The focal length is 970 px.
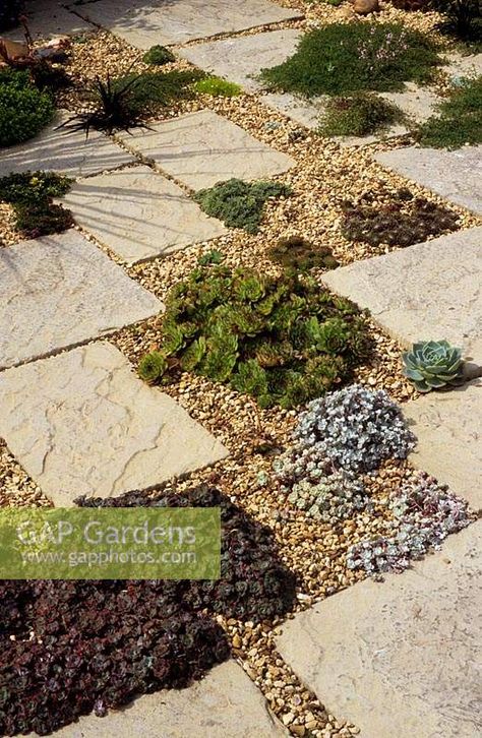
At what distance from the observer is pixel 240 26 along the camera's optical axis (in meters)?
8.30

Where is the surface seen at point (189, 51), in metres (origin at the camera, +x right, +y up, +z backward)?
(-0.42, 2.57, -7.85)

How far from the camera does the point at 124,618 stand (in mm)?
3357

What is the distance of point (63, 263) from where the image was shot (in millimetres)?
5316

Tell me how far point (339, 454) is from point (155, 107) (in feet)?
12.8

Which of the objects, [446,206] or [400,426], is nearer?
[400,426]

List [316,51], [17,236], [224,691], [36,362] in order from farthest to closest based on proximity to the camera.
1. [316,51]
2. [17,236]
3. [36,362]
4. [224,691]

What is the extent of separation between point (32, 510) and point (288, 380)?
1.32 meters

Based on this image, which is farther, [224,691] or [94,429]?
[94,429]

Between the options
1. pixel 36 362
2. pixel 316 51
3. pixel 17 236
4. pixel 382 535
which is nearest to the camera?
pixel 382 535

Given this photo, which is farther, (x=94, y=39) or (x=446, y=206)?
(x=94, y=39)

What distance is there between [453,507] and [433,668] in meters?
0.73

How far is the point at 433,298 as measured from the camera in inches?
193

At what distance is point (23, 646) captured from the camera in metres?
3.28

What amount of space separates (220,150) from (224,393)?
247cm

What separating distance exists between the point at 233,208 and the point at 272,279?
0.95 metres

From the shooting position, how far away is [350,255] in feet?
17.6

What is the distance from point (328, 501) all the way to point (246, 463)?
431 mm

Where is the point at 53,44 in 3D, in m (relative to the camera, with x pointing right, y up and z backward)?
(-1.49, 2.58, -7.69)

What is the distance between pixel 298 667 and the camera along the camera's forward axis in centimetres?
325

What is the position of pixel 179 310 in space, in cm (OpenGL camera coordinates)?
(-30, 29, -480)

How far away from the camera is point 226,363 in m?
4.55

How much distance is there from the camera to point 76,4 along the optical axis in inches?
350
